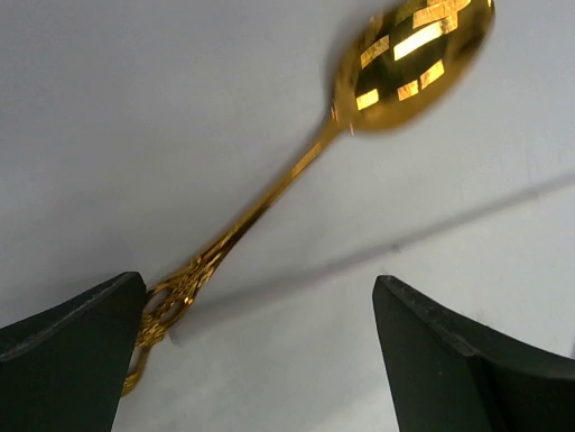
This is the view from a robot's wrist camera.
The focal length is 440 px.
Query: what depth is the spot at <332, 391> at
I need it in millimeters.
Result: Somewhere near 183 mm.
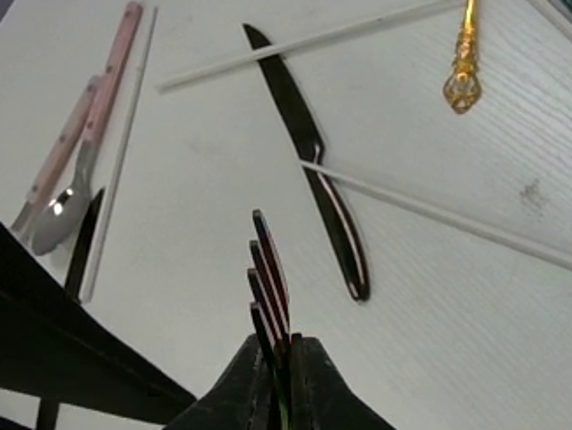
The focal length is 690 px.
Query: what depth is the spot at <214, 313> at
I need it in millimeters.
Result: Somewhere near 466 mm.
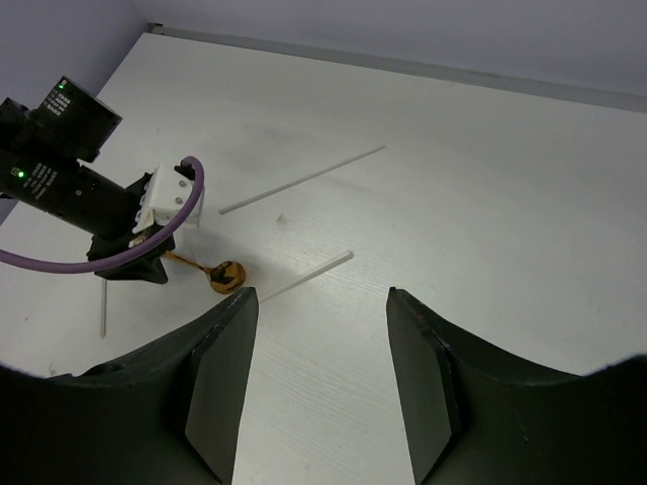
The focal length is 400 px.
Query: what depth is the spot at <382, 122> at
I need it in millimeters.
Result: Somewhere near 519 mm.
